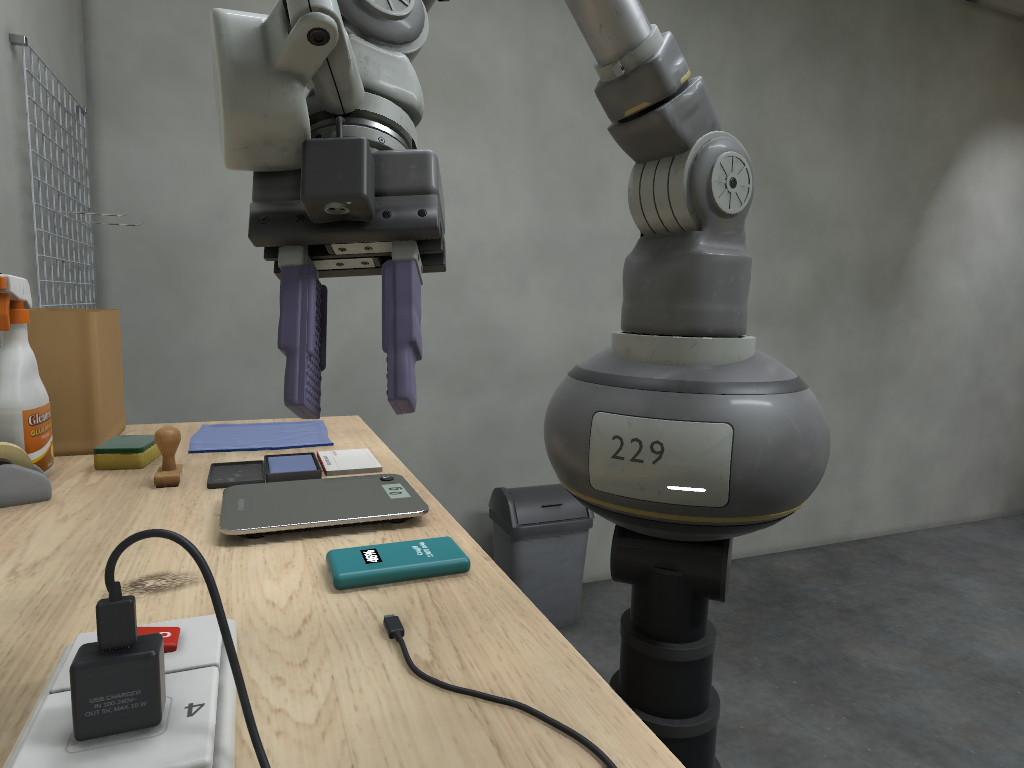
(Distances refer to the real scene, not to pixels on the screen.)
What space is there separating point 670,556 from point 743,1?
260.0 centimetres

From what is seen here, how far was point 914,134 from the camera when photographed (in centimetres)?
301.9

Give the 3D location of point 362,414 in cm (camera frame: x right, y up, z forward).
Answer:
(-51.2, -10.4, 220.6)

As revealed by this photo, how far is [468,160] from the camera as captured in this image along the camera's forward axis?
223.4cm

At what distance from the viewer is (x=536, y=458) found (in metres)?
2.48

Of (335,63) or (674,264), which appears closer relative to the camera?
(335,63)

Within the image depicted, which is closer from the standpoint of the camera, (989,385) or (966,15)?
(966,15)

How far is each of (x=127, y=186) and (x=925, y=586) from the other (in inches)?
129.14

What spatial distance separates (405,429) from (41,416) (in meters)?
1.45

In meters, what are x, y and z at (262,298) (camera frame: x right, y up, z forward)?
(-0.790, 0.271, 2.040)

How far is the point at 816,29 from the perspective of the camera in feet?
8.95

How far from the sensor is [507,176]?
2295 millimetres

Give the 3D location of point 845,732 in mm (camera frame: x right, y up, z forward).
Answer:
(903, -944, 1744)

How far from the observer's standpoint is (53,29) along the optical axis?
1500 mm

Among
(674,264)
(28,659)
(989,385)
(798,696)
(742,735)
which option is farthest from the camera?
(989,385)

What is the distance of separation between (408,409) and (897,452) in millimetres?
3560

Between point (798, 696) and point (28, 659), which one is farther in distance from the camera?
point (798, 696)

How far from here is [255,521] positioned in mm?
672

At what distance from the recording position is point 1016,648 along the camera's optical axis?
220.8 cm

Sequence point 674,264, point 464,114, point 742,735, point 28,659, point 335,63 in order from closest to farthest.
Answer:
1. point 335,63
2. point 28,659
3. point 674,264
4. point 742,735
5. point 464,114

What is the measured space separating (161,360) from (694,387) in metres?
1.80

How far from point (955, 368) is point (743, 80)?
6.302ft

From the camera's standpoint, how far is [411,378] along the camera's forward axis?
12.39 inches
